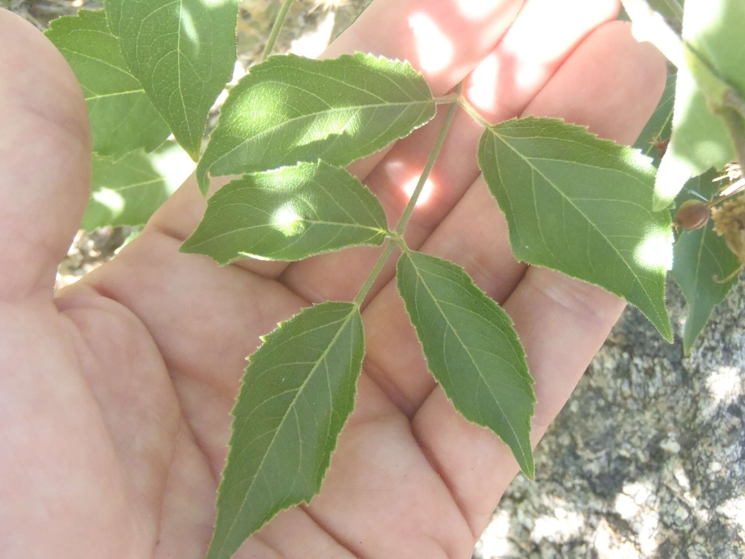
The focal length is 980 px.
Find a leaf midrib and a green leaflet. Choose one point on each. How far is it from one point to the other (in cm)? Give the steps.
Leaf midrib: pixel (305, 117), depth ≈ 17.1 cm
Green leaflet: pixel (315, 113), depth ≈ 17.2 cm
Difference across the image ≈ 0.2 cm
Depth difference = 17.2 - 17.1 = 0.1 cm
Total distance = sqrt(difference across the image^2 + depth difference^2) = sqrt(0.2^2 + 0.1^2) = 0.2 cm
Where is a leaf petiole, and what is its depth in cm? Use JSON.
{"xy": [409, 206], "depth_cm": 18.3}
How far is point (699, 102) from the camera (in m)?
0.137
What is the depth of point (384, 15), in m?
0.196
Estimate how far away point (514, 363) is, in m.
0.172
